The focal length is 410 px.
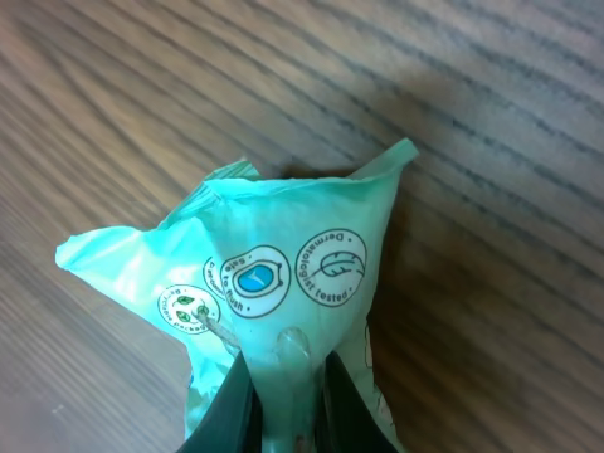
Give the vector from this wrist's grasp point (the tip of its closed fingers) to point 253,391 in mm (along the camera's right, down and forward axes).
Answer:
(-5, -5, -22)

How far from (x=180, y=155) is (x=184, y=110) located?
1.4cm

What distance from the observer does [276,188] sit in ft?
0.281

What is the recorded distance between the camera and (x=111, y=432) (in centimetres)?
15.7

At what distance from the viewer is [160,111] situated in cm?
13.1

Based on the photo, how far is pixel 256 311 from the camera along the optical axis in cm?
7.7

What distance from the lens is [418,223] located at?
0.119 metres

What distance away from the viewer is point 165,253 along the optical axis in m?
0.098

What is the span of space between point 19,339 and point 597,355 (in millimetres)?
201

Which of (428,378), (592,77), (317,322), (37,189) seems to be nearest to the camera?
(317,322)

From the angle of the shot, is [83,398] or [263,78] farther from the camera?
[83,398]

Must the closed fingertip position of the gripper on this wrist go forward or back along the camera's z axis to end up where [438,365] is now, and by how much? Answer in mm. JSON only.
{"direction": "forward", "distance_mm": 29}

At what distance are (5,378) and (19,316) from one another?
3.1cm

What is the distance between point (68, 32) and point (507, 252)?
0.508 ft

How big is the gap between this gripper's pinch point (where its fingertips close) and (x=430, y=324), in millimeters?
50

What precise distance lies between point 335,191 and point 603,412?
0.331 ft

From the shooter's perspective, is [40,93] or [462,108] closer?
[462,108]

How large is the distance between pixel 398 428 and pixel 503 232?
0.227 feet

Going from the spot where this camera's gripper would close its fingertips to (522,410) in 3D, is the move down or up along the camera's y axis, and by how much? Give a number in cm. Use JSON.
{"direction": "down", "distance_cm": 1.9}

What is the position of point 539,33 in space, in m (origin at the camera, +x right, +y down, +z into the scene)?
(0.060, -0.049, 0.104)

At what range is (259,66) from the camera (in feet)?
0.397

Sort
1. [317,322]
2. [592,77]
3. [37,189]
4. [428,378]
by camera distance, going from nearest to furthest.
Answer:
[317,322]
[592,77]
[428,378]
[37,189]

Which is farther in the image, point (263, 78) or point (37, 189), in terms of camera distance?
point (37, 189)

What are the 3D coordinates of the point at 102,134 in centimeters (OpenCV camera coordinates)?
(-6.8, -3.2, 13.7)

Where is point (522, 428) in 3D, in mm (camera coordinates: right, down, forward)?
(65, 59, 122)

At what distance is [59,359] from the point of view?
0.157m

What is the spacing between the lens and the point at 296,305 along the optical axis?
0.257ft
